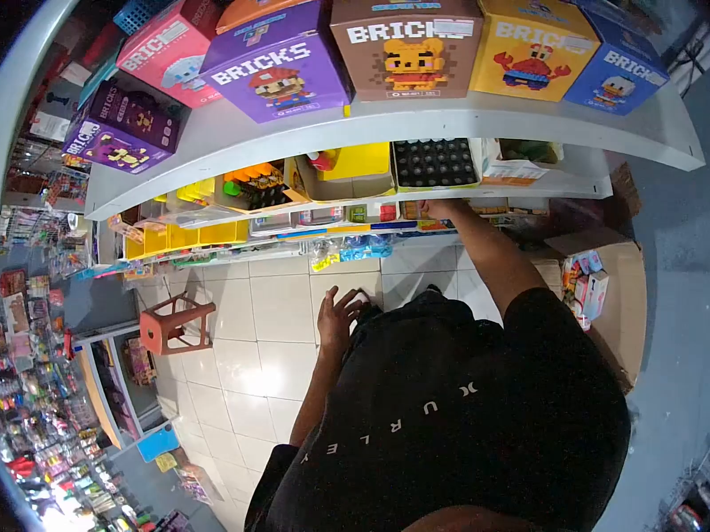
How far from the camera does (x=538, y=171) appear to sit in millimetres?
303

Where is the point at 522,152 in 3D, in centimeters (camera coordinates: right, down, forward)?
(20.0, -13.9, 26.4)

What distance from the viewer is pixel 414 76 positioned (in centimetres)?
14.2

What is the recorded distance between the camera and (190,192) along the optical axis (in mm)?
406

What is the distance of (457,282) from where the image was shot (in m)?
1.340

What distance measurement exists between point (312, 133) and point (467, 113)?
122 millimetres

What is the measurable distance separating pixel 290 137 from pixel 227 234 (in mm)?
733

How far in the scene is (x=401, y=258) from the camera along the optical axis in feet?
4.494

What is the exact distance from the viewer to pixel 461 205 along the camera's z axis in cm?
52.0

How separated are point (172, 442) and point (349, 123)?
295.6 cm

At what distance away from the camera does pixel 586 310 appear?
710 mm

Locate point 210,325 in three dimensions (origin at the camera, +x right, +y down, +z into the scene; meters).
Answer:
(-1.010, 0.406, 1.687)

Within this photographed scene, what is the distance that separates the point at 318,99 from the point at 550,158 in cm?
29.6

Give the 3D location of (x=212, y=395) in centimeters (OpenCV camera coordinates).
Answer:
(-109.8, 97.9, 170.9)

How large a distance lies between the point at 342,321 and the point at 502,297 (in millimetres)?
356

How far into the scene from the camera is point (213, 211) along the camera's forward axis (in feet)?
1.484

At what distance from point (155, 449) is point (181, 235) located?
7.738ft

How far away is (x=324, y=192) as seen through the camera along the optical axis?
1.424ft
